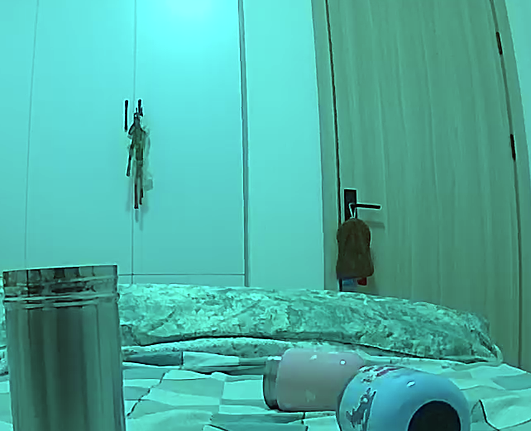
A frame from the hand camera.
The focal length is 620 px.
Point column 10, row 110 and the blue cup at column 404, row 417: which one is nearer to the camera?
The blue cup at column 404, row 417

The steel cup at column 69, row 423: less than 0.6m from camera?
Yep

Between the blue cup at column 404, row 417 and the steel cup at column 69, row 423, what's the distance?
0.25m

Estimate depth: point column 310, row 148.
2.45m

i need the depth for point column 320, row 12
2.56m

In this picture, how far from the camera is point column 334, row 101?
2.49m

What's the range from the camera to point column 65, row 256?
2.29m

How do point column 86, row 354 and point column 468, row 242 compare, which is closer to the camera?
Point column 86, row 354

